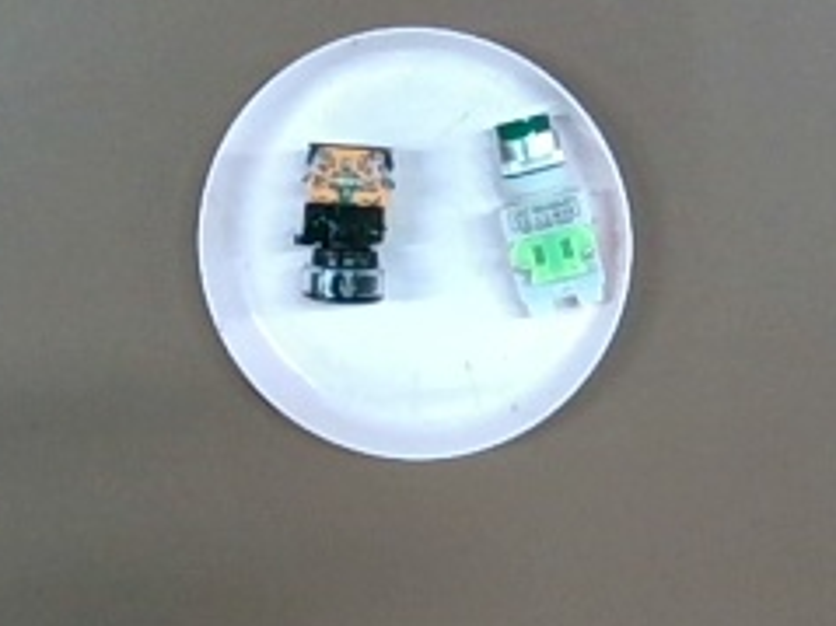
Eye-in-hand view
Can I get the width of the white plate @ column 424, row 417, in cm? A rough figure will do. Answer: 19 cm
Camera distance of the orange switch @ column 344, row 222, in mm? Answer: 571 mm
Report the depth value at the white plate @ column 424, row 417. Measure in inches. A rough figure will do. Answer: 24 in
